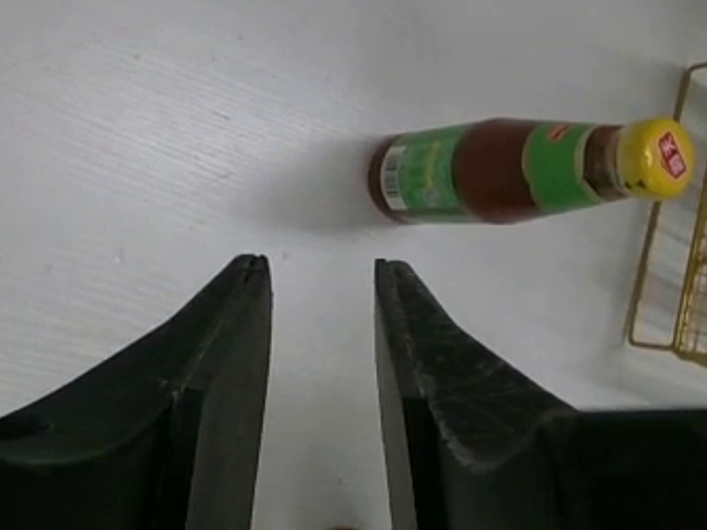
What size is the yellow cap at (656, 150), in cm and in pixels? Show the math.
Actual size ~ 3.1 cm
Endpoints: (656, 118), (656, 198)
Size in pixels = 198 - 118 = 80 px
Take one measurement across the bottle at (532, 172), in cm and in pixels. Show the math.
Actual size ~ 4.4 cm
Endpoints: (532, 120), (532, 217)
Size in pixels = 217 - 120 = 97 px
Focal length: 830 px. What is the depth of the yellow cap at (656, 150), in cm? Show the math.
Distance = focal length * actual size / size in pixels = 830 * 3.1 / 80 = 32.2 cm
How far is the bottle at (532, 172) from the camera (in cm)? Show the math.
Distance = focal length * actual size / size in pixels = 830 * 4.4 / 97 = 37.6 cm
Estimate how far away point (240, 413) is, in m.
0.12
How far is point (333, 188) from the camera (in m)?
0.46
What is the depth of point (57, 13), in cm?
38.7
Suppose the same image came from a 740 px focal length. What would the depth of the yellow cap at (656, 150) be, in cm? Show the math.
Distance = focal length * actual size / size in pixels = 740 * 3.1 / 80 = 28.7 cm
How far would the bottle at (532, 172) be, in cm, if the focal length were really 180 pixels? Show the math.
Distance = focal length * actual size / size in pixels = 180 * 4.4 / 97 = 8.2 cm
